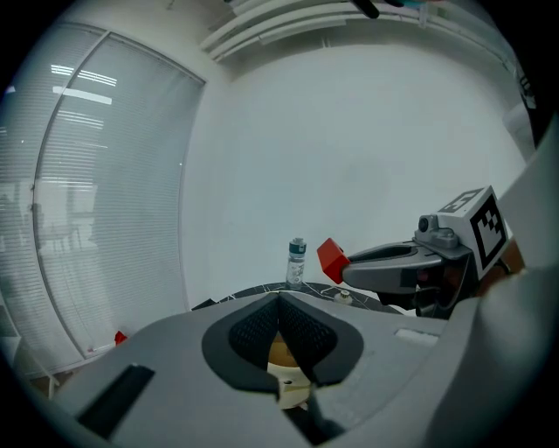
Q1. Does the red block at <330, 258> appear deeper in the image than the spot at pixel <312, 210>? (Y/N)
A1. N

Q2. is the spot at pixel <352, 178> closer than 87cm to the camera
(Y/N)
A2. Y

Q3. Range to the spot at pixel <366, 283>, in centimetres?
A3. around 10.9cm

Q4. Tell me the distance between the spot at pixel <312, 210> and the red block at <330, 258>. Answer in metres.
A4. around 0.645m

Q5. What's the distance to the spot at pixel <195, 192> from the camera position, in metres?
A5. around 1.017m

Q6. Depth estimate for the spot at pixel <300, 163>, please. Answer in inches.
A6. around 30.5in

